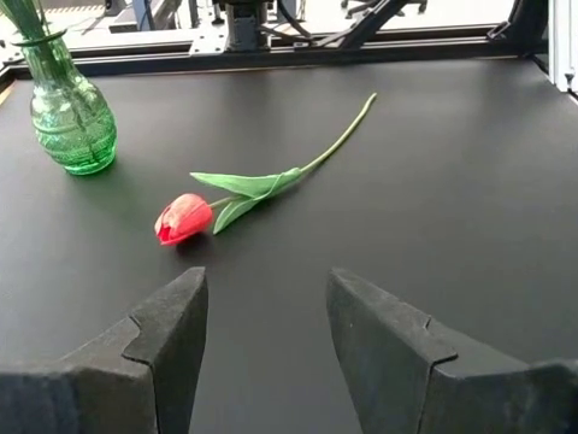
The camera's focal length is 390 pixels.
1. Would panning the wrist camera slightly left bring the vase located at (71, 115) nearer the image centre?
yes
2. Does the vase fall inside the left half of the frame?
yes
